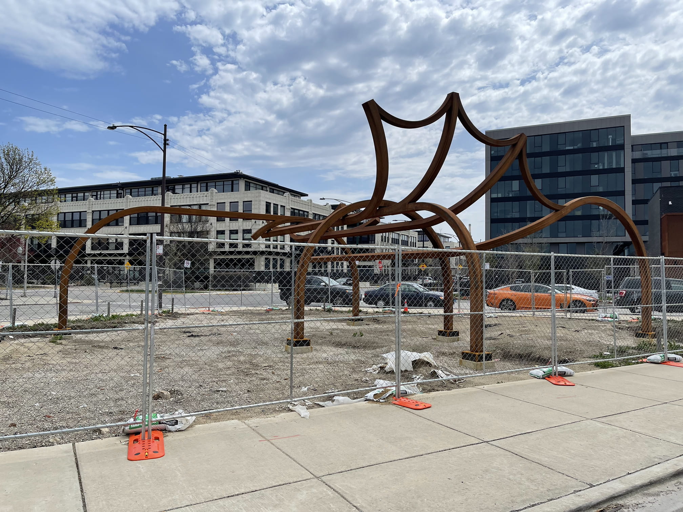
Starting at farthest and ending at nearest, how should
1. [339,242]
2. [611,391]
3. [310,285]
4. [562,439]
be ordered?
[339,242], [310,285], [611,391], [562,439]

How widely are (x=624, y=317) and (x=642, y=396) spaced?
14.4m

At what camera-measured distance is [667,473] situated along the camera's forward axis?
436 cm

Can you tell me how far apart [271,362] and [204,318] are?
31.0 ft

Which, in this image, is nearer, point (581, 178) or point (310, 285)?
point (310, 285)

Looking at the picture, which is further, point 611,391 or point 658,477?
point 611,391

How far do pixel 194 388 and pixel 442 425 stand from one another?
3.92 metres

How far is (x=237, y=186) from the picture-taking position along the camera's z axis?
65.2m

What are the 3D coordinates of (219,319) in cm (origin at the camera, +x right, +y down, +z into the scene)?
(-471, 244, 1889)

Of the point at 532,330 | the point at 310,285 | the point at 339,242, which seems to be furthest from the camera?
the point at 339,242

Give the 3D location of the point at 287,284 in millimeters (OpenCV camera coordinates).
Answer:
(-2452, 1276, 22047)

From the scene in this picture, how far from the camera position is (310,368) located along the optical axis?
30.2 feet

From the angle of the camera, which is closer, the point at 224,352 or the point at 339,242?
the point at 224,352

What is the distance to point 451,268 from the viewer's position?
554 inches

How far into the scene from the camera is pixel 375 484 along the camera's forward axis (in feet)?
13.1

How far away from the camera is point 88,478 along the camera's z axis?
397 cm

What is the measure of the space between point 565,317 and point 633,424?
11188mm

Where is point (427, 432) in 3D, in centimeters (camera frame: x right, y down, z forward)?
(94, 194, 537)

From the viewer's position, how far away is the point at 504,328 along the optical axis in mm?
16406

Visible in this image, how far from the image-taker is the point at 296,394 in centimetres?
718

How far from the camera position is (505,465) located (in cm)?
447

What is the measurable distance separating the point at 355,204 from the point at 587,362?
8810 mm

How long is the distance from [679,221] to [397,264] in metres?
39.9
